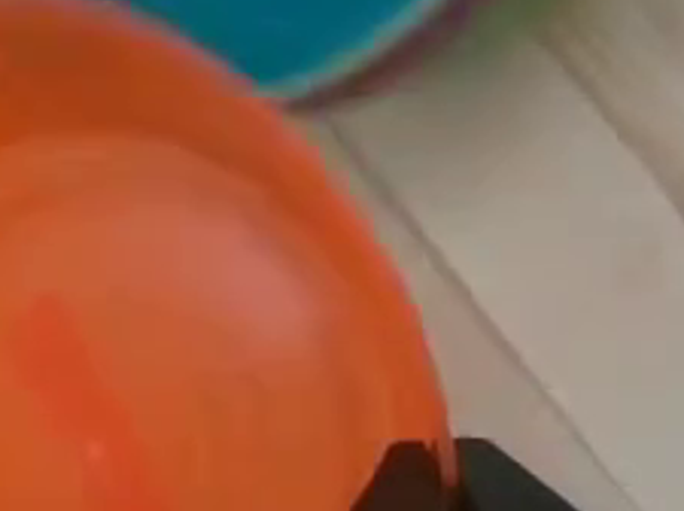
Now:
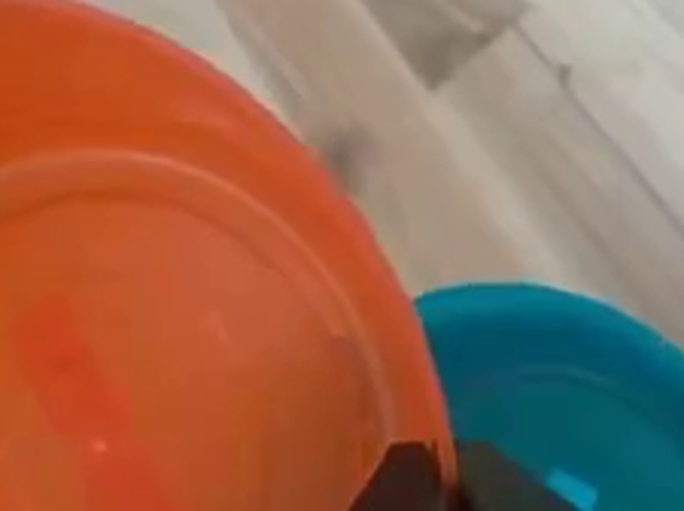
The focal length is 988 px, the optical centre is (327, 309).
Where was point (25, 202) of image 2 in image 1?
moved
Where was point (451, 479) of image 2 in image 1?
on the gripper
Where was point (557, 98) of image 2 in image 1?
out of view
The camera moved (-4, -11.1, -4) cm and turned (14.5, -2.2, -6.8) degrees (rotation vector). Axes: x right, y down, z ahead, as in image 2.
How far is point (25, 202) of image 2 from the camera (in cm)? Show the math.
In image 1: it moved, so can't triangulate
Estimated depth ≈ 14.3 cm
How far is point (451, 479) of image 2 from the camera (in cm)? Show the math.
In image 1: it moves with the camera, so can't triangulate
Estimated depth ≈ 9.5 cm
